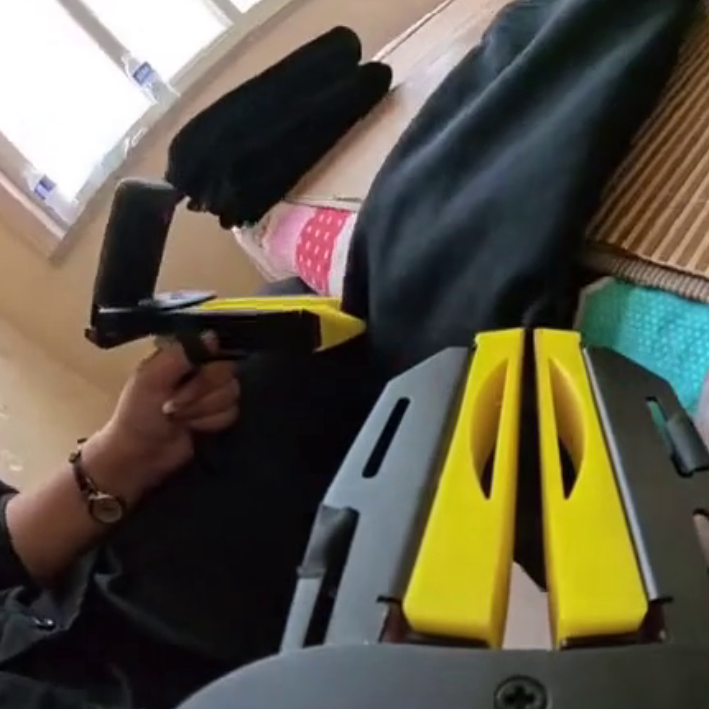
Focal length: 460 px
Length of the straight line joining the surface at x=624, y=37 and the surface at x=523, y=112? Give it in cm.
9.7 cm
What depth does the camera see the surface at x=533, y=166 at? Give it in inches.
8.5 in
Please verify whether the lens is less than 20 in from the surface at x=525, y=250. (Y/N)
Y
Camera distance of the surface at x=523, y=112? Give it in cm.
25.5 cm
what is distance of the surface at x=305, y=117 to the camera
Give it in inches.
28.0 in
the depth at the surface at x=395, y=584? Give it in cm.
6.6 cm
